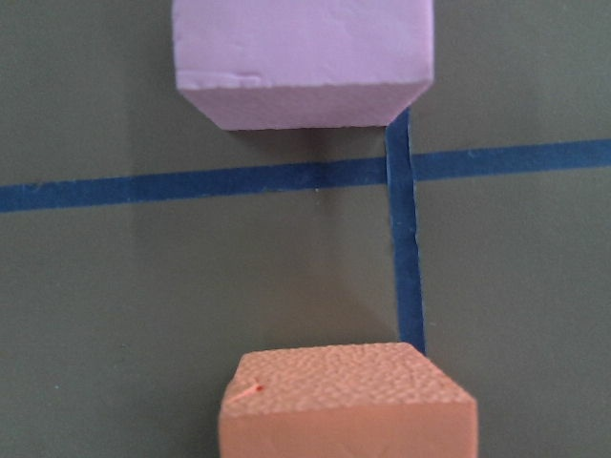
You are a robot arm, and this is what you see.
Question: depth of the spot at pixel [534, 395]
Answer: 167 millimetres

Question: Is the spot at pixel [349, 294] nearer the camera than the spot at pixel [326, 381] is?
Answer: nope

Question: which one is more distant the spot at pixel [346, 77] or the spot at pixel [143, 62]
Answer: the spot at pixel [143, 62]

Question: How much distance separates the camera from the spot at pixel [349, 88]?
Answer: 107 millimetres

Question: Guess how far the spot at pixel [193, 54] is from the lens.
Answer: 102 millimetres

